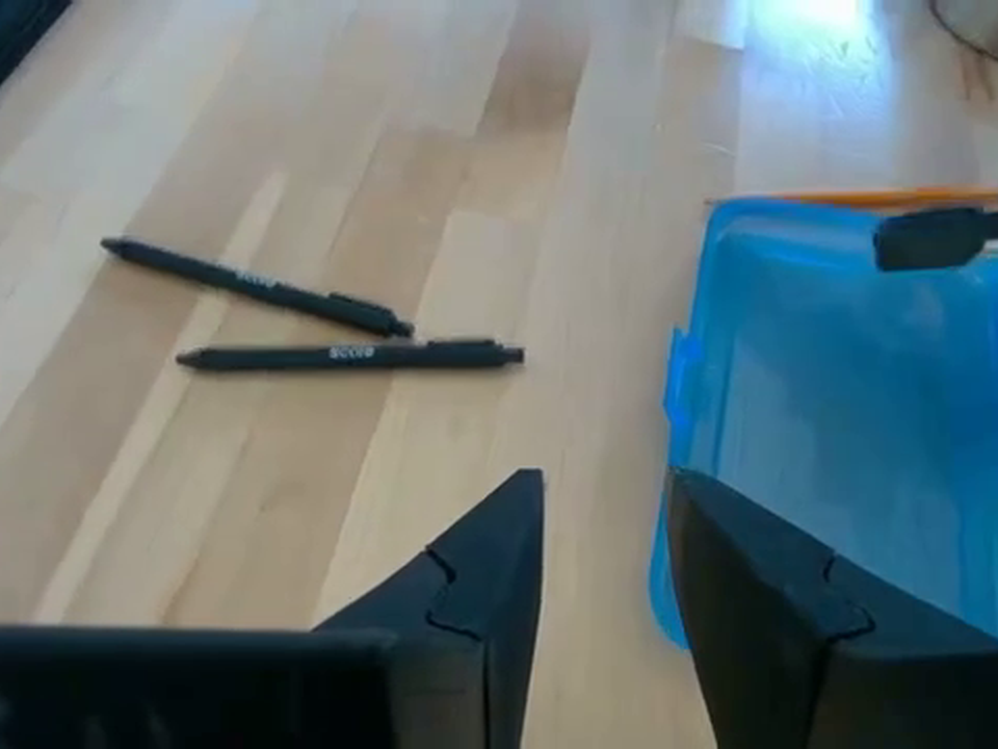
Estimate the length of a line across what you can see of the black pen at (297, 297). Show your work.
Actual span ~ 14.8 cm
Endpoints: (102, 243), (412, 329)
Apparent span = sqrt((412 - 102)**2 + (329 - 243)**2) = 322 px
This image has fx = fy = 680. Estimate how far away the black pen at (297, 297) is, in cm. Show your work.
Depth = focal length * actual span / apparent span = 680 * 14.8 / 322 = 31.3 cm
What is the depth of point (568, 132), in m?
0.370
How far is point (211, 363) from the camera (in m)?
0.281
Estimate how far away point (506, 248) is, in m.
0.329
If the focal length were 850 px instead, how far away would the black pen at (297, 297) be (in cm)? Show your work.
Depth = focal length * actual span / apparent span = 850 * 14.8 / 322 = 39.1 cm
